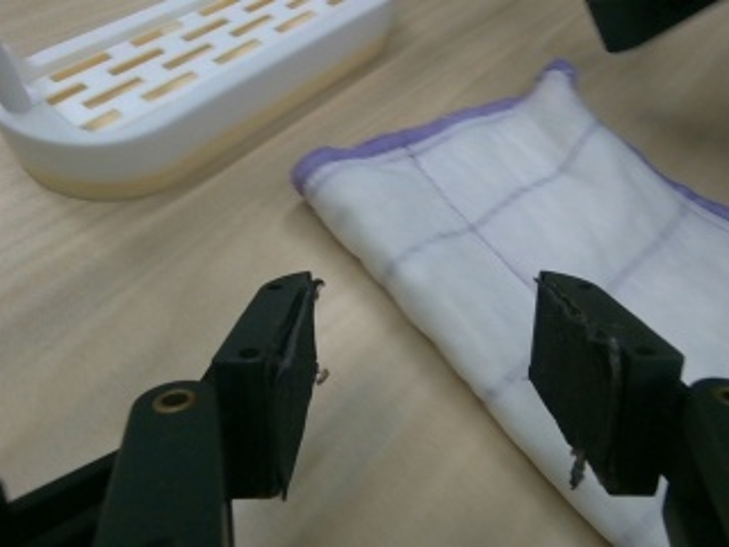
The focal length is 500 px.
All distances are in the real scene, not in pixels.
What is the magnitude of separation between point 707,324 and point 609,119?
0.11 meters

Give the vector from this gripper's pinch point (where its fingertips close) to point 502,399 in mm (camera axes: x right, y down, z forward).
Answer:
(24, 28, 25)

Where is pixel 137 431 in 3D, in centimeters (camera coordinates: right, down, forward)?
(-2.8, 1.9, 6.2)

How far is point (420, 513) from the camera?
0.12m

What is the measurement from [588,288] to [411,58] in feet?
0.56

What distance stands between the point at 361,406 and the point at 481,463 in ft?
0.12

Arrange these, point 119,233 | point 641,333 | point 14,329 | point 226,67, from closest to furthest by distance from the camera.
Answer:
1. point 641,333
2. point 14,329
3. point 119,233
4. point 226,67

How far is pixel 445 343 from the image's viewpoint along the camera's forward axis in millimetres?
147

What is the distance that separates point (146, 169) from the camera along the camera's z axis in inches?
6.20

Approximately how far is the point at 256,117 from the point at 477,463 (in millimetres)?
137

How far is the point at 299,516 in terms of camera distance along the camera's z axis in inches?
4.72

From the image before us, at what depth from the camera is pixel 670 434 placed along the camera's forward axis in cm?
6.9

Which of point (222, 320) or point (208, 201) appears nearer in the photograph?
point (222, 320)

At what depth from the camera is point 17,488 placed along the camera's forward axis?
0.382 feet

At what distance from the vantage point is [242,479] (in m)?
0.07

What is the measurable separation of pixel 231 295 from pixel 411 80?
0.13 metres

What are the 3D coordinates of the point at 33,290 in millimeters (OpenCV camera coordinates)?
(-93, 5, 143)

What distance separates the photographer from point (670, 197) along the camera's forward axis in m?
0.19

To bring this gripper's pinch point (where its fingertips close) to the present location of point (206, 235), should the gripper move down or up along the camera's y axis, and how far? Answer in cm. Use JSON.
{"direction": "up", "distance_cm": 2.0}

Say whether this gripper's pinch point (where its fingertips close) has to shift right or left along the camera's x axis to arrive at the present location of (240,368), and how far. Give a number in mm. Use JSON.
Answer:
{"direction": "left", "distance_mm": 32}

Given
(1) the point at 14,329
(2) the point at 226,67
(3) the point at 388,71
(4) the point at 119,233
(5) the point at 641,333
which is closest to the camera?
(5) the point at 641,333

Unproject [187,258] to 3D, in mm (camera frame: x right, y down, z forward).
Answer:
(-54, -5, 155)

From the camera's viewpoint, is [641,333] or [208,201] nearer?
[641,333]

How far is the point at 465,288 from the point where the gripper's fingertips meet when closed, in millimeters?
49

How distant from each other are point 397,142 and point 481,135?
1.50 inches

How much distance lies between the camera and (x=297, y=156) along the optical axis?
0.603 ft
